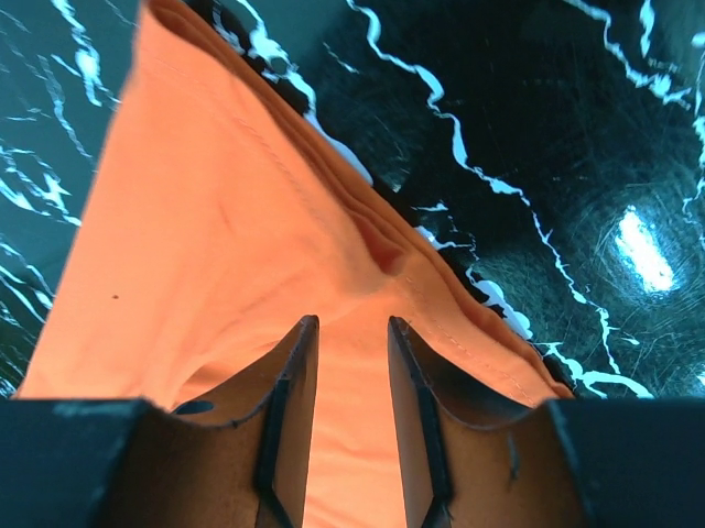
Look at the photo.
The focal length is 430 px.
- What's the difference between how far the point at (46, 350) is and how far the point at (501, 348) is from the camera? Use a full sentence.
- In this image, the point at (46, 350) is behind the point at (501, 348) by roughly 0.17 m.
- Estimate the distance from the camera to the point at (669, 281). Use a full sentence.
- The distance from the camera to the point at (669, 281) comes out to 0.12 m.
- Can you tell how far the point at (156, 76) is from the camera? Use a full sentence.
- Along the camera's viewing axis, the point at (156, 76) is 0.14 m out.
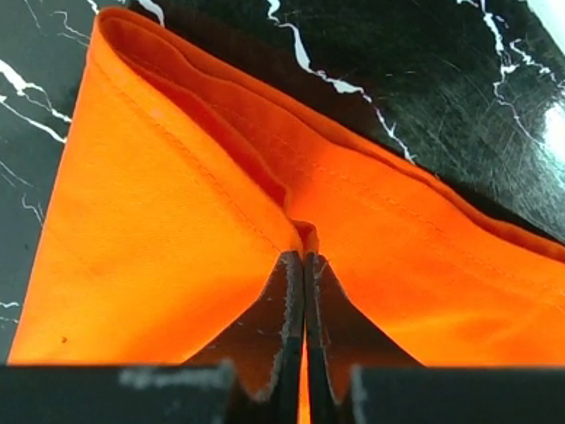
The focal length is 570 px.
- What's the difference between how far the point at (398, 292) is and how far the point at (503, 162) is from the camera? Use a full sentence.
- In this image, the point at (398, 292) is behind the point at (503, 162) by roughly 0.03 m.
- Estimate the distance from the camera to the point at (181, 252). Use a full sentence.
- The distance from the camera to the point at (181, 252) comes out to 0.20 m.
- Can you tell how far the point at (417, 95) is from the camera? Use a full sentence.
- Along the camera's viewing axis, the point at (417, 95) is 0.18 m out.
